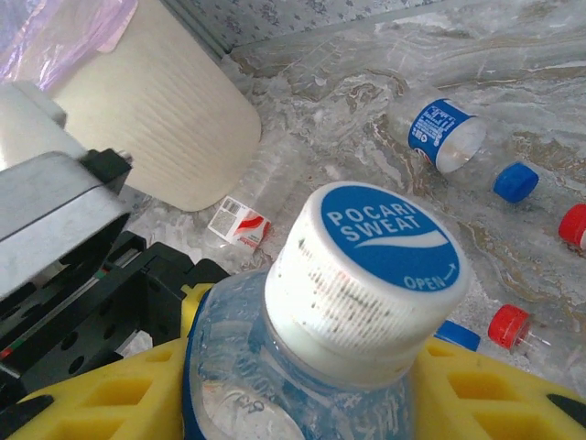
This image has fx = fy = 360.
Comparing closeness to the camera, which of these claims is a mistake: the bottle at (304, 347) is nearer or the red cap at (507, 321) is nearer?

the red cap is nearer

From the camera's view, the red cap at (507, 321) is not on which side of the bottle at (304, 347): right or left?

left

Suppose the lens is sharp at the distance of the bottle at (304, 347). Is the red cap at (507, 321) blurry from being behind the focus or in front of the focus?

behind the focus

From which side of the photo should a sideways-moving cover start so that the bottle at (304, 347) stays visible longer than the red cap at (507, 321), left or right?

right

